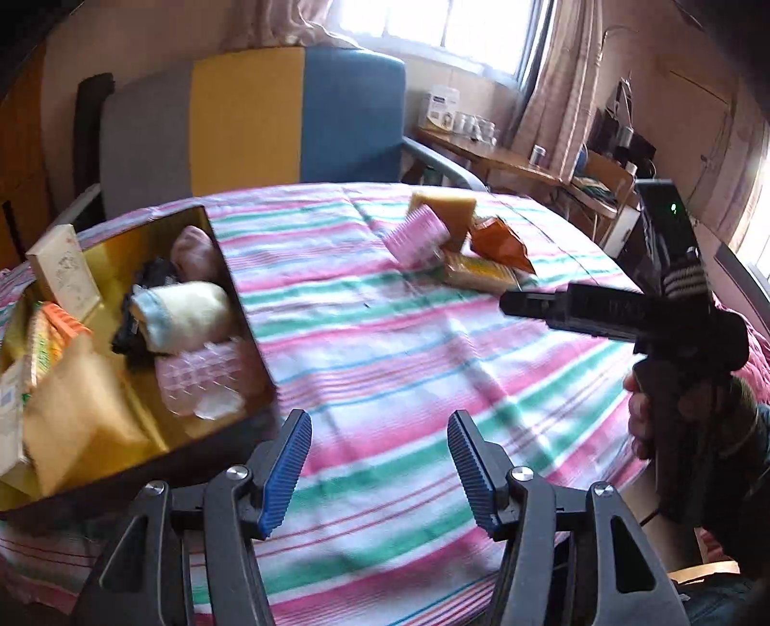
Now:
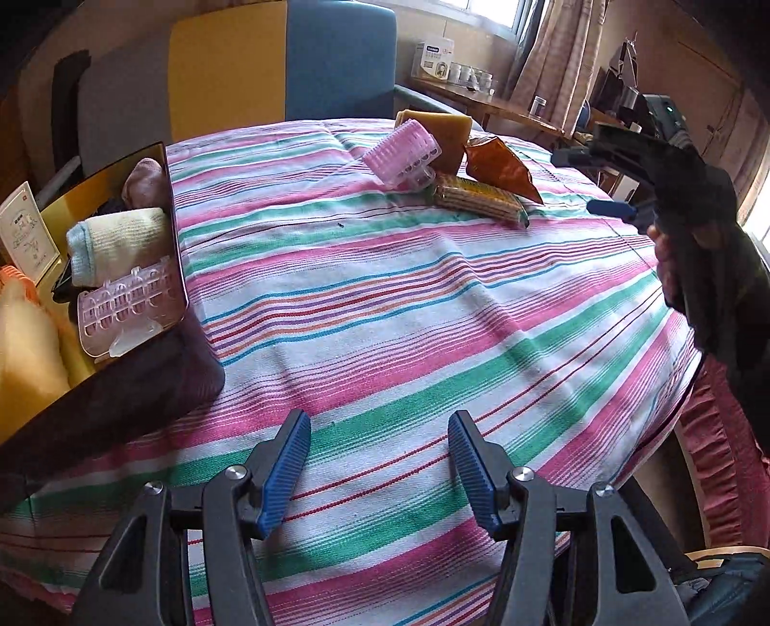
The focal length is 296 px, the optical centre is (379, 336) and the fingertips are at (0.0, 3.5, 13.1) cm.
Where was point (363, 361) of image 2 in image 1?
[390, 422]
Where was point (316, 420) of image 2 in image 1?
[358, 464]
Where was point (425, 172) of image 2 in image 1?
[435, 253]
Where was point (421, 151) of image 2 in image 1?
[433, 236]
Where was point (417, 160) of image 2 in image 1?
[429, 243]
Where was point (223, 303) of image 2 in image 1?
[278, 372]
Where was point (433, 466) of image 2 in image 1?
[444, 496]
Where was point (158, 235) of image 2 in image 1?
[224, 315]
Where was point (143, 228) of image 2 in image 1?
[211, 308]
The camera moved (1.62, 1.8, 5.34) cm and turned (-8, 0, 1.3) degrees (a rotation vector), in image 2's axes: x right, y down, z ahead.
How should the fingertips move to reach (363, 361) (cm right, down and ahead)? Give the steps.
Same point in image 1: (390, 422)
Lens distortion: small
With the camera's turn undone = (390, 422) rotated by (8, 0, -1.3) degrees = (391, 378)
Parallax in x = 391 - 363 = 28 px
Pixels from centre = 391 - 379 = 12 px
Depth = (focal length * move right - pixels from centre * move ahead) / parallax = (296 * 1.62 - 12 * 5.34) / 28 = (479.52 - 64.08) / 28 = 415.44 / 28 = 14.8 cm
Right of the camera = (x - centre x) * depth / focal length = (363 - 379) * 14.8 / 296 = -0.8 cm
Down from the camera = (y - centre y) * depth / focal length = (361 - 336) * 14.8 / 296 = 1.2 cm
Offset = (right, down, depth) - fingertips = (-0.8, 1.2, 14.8) - (0.0, 3.5, 13.1) = (-0.8, -2.3, 1.7) cm
Between the fingers? no
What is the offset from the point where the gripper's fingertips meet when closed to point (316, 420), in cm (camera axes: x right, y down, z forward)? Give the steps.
Same point in image 1: (358, 464)
Lens distortion: small
With the camera's turn undone = (358, 464) rotated by (8, 0, -1.3) degrees = (361, 418)
Parallax in x = 361 - 316 = 45 px
Pixels from centre = 361 - 379 = -18 px
Depth = (focal length * move right - pixels from centre * move ahead) / parallax = (296 * 1.62 - (-18) * 5.34) / 45 = (479.52 - (-96.12)) / 45 = 575.64 / 45 = 12.8 cm
Right of the camera: about -2.8 cm
Down from the camera: about 3.8 cm
Offset = (right, down, depth) - fingertips = (-2.8, 3.8, 12.8) - (0.0, 3.5, 13.1) = (-2.8, 0.3, -0.3) cm
Between the fingers? maybe
